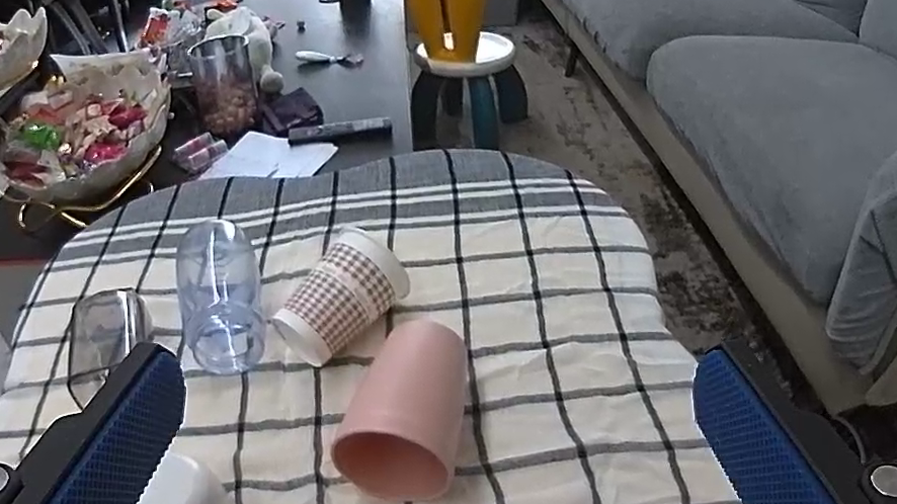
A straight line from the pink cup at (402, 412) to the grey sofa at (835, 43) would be 52.7 inches long.
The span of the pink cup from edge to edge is 2.7 inches.
